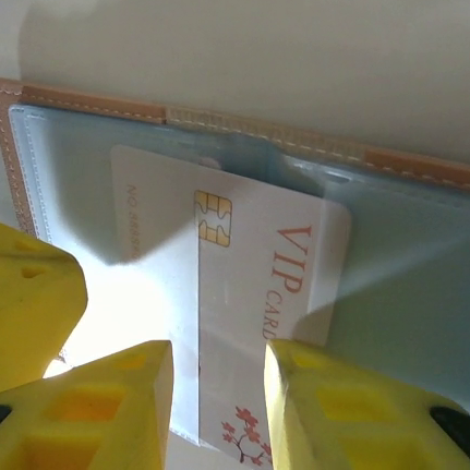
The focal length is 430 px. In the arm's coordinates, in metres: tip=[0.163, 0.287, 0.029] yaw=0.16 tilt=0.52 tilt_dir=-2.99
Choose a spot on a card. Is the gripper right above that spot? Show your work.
Card: at (243, 274)
Where the gripper would land: (242, 332)
Offset right in the picture ≈ 0.000 m
Offset up in the picture ≈ 0.016 m
Picture right, in the arm's axes = (cos(yaw), sin(yaw)) = (cos(0.16), sin(0.16)) = (0.987, 0.159)
Picture up, in the arm's axes = (-sin(yaw), cos(yaw)) = (-0.159, 0.987)
Move = offset right × picture right + offset up × picture up = 0.000 × (0.987, 0.159) + 0.016 × (-0.159, 0.987) = (-0.003, 0.016) m
Goal = tip + move = (0.163, 0.287) + (-0.003, 0.016) = (0.160, 0.303) m
Distance to move = √((-0.003)² + 0.016²) = 0.016 m
Lined up (within 0.02 m)? 0.016 < 0.02, so yes
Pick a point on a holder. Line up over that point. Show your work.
Holder: at (85, 105)
Where the gripper would land: (242, 332)
Offset right in the picture ≈ -0.048 m
Offset up in the picture ≈ 0.047 m
Picture right, in the arm's axes = (cos(yaw), sin(yaw)) = (cos(0.16), sin(0.16)) = (0.987, 0.159)
Picture up, in the arm's axes = (-sin(yaw), cos(yaw)) = (-0.159, 0.987)
Move = offset right × picture right + offset up × picture up = -0.048 × (0.987, 0.159) + 0.047 × (-0.159, 0.987) = (-0.055, 0.039) m
Goal = tip + move = (0.163, 0.287) + (-0.055, 0.039) = (0.108, 0.326) m
Distance to move = √((-0.055)² + 0.039²) = 0.067 m
Lined up before the move (within 0.02 m)? 0.067 ≥ 0.02, so no
